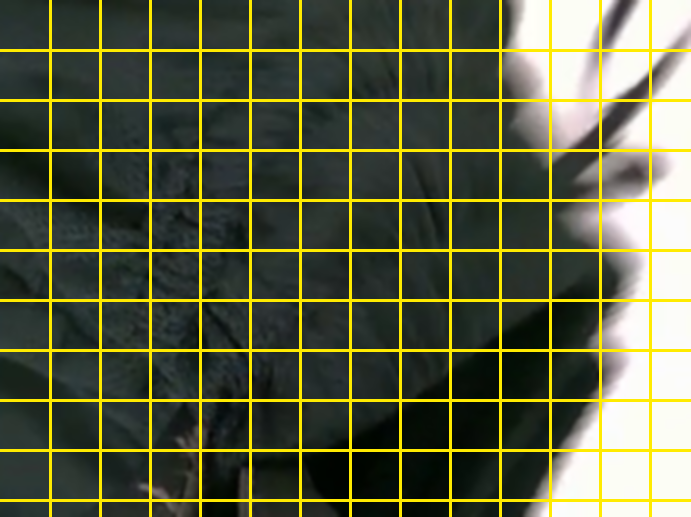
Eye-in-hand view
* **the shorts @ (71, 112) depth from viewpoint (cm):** 21.1
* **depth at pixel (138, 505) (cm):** 9.8
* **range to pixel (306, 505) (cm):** 10.0
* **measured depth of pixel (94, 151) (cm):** 20.7
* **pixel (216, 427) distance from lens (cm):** 12.7
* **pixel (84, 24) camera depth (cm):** 21.8
